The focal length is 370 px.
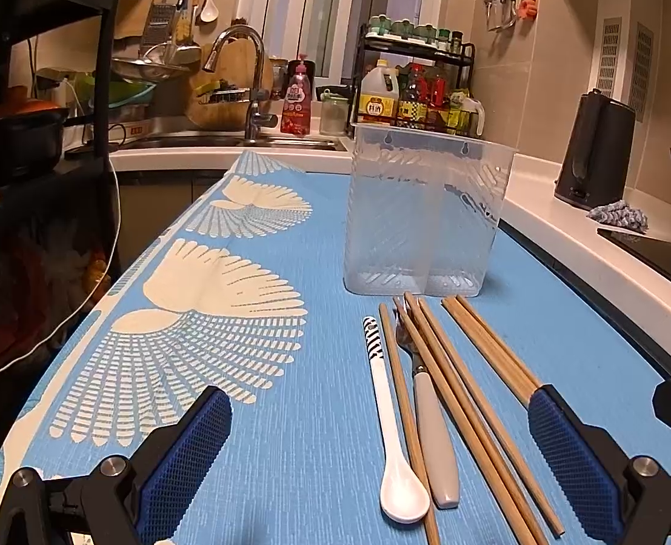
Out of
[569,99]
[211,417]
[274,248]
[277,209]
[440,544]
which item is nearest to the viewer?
[211,417]

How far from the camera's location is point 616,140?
1.783ft

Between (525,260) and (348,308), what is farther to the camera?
(525,260)

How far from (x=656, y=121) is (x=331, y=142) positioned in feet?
3.35

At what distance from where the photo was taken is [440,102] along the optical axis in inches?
45.04

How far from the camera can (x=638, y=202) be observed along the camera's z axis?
77.3cm

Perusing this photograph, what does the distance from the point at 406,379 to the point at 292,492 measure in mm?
115

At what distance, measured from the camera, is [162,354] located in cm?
23.7

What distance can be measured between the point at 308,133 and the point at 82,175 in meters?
0.79

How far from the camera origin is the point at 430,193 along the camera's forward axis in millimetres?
317

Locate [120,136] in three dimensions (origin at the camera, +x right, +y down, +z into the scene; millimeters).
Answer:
(-701, -431, 996)

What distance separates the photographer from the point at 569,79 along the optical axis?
2.634 ft

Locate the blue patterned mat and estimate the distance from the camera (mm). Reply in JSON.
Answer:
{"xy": [236, 325], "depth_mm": 285}

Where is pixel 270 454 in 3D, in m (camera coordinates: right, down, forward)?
(-0.037, 0.097, 0.181)

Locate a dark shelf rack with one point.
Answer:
[17, 203]

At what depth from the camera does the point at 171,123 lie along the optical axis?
1.21 m

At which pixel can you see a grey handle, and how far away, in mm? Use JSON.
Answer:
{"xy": [433, 434], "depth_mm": 187}

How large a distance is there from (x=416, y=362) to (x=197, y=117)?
122.7 cm

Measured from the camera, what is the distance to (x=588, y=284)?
37.2 centimetres

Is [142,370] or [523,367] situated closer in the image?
[142,370]

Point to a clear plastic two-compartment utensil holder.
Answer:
(423, 216)

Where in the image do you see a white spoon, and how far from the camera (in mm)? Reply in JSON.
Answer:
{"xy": [393, 434], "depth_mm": 190}
